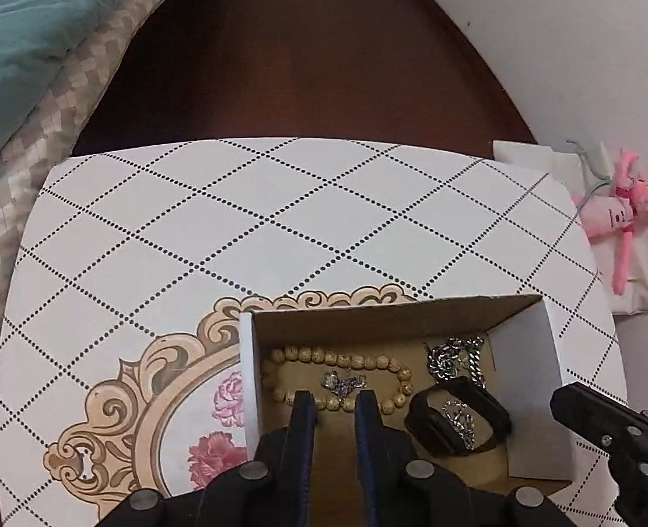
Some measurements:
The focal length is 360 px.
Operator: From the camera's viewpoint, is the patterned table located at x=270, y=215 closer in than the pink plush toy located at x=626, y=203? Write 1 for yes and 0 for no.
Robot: 1
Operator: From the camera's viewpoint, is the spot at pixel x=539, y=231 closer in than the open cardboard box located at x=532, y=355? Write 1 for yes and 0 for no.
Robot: 0
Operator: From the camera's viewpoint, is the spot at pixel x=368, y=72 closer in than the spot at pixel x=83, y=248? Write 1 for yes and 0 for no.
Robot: 0
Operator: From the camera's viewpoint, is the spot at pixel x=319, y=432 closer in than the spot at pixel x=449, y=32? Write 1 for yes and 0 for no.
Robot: 1
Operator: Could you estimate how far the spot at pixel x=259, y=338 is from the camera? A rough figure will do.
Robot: Estimated at 19 cm.
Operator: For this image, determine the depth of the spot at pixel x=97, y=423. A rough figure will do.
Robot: About 18 cm.
